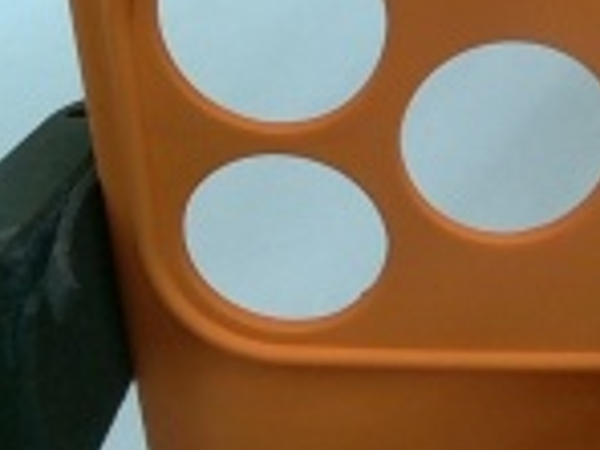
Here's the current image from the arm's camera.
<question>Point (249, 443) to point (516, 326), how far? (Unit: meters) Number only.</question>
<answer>0.03</answer>
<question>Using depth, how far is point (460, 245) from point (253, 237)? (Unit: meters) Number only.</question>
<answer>0.20</answer>
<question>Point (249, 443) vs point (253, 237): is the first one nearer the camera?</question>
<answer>Yes.</answer>
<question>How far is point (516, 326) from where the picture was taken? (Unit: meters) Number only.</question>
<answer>0.07</answer>
